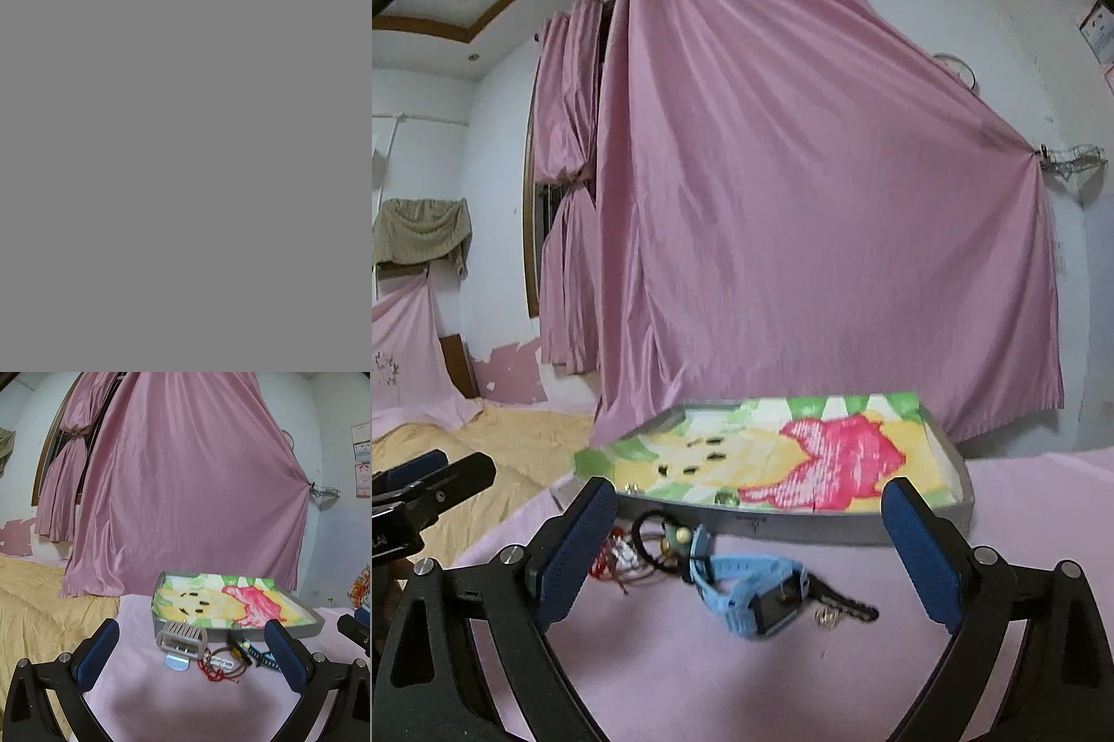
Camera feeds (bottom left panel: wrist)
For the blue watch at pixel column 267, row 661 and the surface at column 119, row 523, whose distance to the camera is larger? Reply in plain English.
It's the surface at column 119, row 523.
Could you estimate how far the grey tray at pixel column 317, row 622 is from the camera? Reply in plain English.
257 mm.
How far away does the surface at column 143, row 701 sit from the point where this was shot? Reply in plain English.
130 mm, roughly.
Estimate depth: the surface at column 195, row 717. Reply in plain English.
Roughly 119 mm.
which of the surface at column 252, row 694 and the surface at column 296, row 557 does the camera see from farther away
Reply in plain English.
I'd go with the surface at column 296, row 557.
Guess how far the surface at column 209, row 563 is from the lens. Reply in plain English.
Somewhere near 1086 mm.
